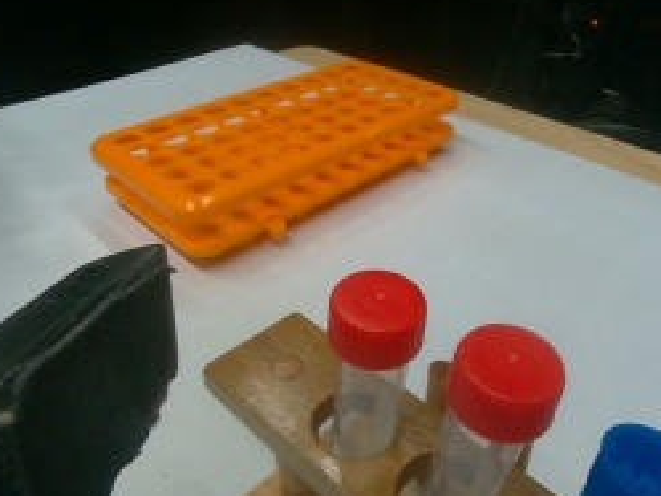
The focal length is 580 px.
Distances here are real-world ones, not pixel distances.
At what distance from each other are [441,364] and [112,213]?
0.295m

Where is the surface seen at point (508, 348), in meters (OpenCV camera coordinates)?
(0.033, 0.019, 0.105)

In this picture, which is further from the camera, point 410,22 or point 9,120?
point 410,22

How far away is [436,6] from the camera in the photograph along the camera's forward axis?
1575 millimetres

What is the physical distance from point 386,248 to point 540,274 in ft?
0.309

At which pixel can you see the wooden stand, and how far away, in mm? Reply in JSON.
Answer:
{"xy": [290, 407], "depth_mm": 156}

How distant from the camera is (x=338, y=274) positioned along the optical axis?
1.113 ft

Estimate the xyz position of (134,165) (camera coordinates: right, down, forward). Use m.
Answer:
(-0.116, -0.049, 0.358)

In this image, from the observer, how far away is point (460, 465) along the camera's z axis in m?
0.111

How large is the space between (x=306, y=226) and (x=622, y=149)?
1.016ft

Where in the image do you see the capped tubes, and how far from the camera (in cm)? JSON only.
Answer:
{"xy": [508, 385], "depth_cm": 9.8}

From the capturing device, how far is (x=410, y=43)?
1.686 meters

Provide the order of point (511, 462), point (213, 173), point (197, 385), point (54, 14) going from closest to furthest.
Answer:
point (511, 462), point (197, 385), point (213, 173), point (54, 14)

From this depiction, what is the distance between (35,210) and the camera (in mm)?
417

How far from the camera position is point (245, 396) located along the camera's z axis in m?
0.160

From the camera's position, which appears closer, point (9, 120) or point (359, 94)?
point (359, 94)

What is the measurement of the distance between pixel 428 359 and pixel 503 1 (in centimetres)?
143.6

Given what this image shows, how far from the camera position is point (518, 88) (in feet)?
5.367

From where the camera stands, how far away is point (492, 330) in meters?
0.109
